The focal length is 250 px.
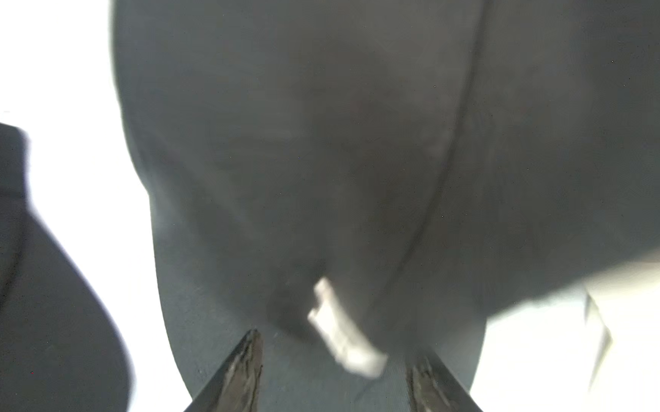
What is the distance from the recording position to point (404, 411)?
0.143 m

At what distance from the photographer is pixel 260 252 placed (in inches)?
5.63

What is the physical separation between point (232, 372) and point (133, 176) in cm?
12.4

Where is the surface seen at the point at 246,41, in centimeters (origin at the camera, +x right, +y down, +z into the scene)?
(-4.5, -8.4, 13.7)

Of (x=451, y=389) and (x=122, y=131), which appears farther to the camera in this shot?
(x=122, y=131)

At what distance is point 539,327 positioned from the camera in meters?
0.141

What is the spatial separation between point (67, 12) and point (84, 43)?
2.0 centimetres

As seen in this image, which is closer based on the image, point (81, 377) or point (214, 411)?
point (214, 411)

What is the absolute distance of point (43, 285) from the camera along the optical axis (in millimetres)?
147

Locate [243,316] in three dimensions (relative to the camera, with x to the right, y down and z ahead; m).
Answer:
(-0.048, 0.057, 0.144)

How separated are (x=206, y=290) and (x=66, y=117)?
12.2 cm

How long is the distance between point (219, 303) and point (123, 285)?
2.16 inches

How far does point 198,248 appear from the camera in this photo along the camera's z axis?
145mm

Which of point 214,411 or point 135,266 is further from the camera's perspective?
point 135,266

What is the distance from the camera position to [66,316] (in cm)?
14.6

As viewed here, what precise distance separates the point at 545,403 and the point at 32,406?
0.932 ft

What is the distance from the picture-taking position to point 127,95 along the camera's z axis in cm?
14.5

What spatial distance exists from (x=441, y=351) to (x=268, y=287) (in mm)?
101

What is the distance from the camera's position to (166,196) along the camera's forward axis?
145 mm

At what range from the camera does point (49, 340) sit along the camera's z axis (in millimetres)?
147

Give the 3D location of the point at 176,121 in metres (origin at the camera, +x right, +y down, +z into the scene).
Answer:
(-0.085, -0.044, 0.143)
